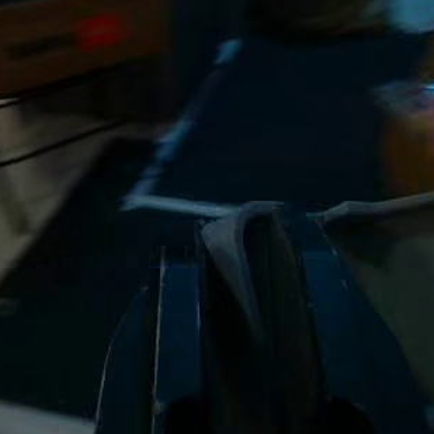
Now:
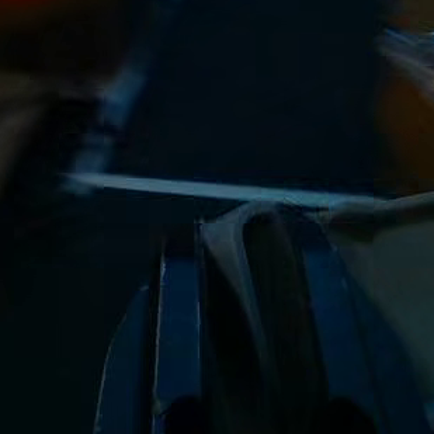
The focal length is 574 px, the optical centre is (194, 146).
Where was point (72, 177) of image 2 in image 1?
[127, 197]
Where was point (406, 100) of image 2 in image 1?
[397, 135]
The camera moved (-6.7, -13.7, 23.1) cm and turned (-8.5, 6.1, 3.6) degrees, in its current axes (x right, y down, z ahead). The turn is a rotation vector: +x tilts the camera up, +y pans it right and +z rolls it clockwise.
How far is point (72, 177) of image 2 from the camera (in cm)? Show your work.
Match in image 1: (127, 197)
Lens distortion: small
With the camera's turn undone = (127, 197) rotated by (8.5, -6.1, -3.6) degrees = (65, 118)
Parallax in y = 118 - 177 = -59 px
Pixels from centre = 118 - 146 = -28 px
Depth = (focal length * move down - pixels from centre * move ahead) / parallax = (574 * (-13.7) - (-28) * 23.1) / (-59) = (-7863.8 - (-646.8)) / (-59) = -7217 / (-59) = 122.3 cm
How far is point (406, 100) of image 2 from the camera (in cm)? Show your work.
Match in image 1: (397, 135)
Lens distortion: small
With the camera's turn undone = (397, 135) rotated by (8.5, -6.1, -3.6) degrees = (329, 40)
Parallax in x = 329 - 406 = -77 px
Pixels from centre = 329 - 194 = 135 px
Depth = (focal length * move right - pixels from centre * move ahead) / parallax = (574 * (-6.7) - 135 * 23.1) / (-77) = (-3845.8 - 3118.5) / (-77) = -6964.3 / (-77) = 90.4 cm
